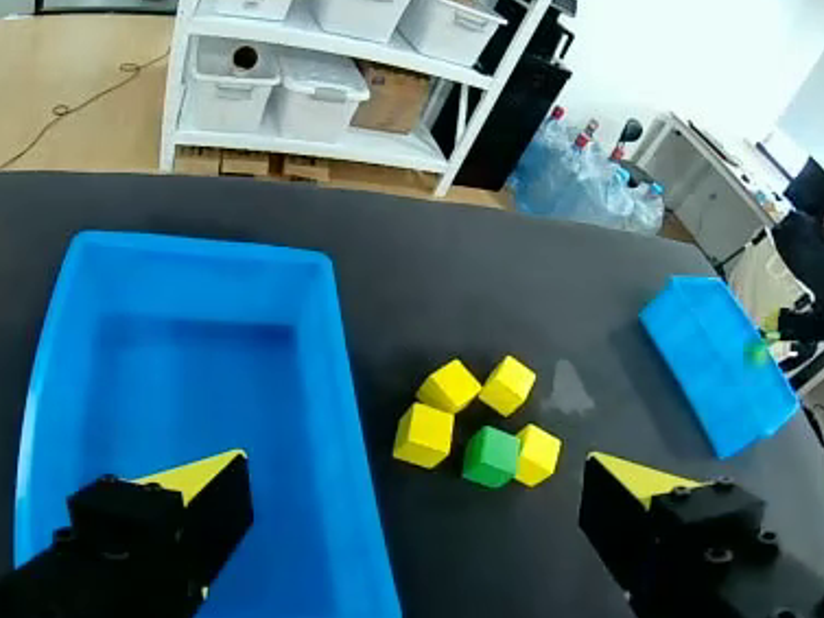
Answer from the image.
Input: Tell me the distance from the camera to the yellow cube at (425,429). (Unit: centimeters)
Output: 29.0 centimetres.
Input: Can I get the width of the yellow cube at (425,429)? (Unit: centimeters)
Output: 3.6 centimetres.
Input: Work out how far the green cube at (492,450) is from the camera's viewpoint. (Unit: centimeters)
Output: 29.7 centimetres.
